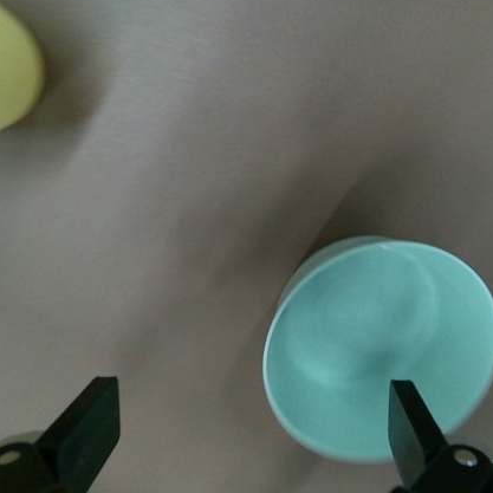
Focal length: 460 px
> How far do the fingertips need to slide left or right to match up with the bowl seen at (382,345)? Answer in mm. Roughly is fine. Return JSON. Count right as positive.
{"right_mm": 64}
> Say the depth of the bowl seen at (382,345). Answer in mm. Roughly is fine. Return JSON.
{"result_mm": 255}
